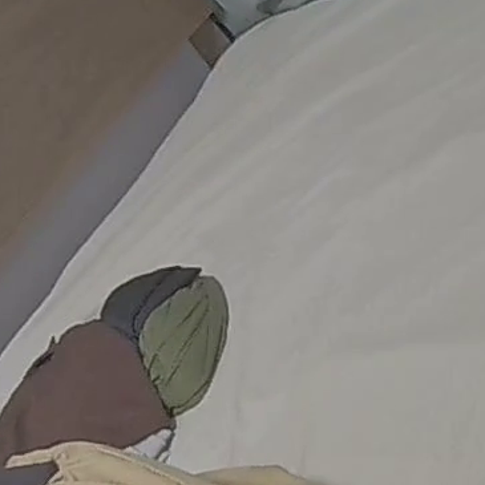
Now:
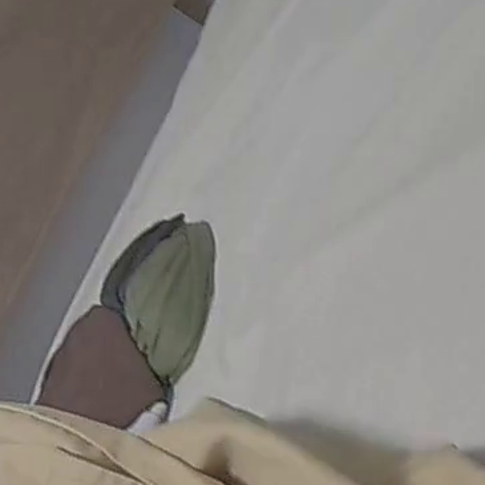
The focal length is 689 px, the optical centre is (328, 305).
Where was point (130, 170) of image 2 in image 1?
[119, 186]
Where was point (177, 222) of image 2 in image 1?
[194, 273]
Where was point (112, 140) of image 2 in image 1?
[104, 149]
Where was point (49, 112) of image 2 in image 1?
[57, 108]
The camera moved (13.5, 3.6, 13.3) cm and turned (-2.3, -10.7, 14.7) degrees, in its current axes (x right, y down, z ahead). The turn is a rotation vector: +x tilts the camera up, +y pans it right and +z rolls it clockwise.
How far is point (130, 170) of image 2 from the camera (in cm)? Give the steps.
In image 1: (119, 186)
Lens distortion: too large to triangulate
Estimated depth ≈ 123.3 cm
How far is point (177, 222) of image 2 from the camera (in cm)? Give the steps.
In image 1: (194, 273)
Lens distortion: small
With the camera's turn undone = (194, 273) rotated by (2.3, 10.7, -14.7) degrees = (316, 265)
Disparity in x = 316 - 177 = 139 px
Pixels from centre = 316 - 328 = -12 px
Depth = (focal length * move right - pixels from centre * move ahead) / disparity = (689 * 13.5 - (-12) * 13.3) / 139 = (9301.5 - (-159.6)) / 139 = 9461.1 / 139 = 68.1 cm
